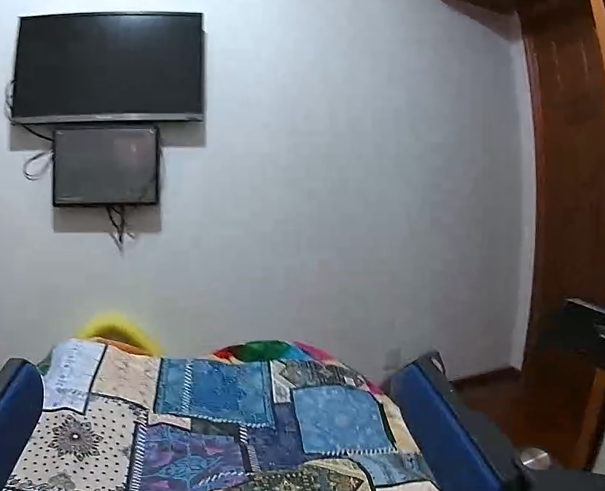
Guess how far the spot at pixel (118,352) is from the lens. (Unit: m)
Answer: 0.965
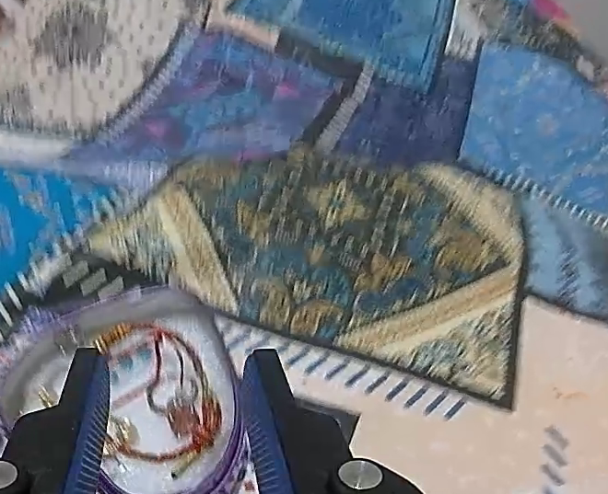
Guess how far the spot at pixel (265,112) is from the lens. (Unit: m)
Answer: 0.463
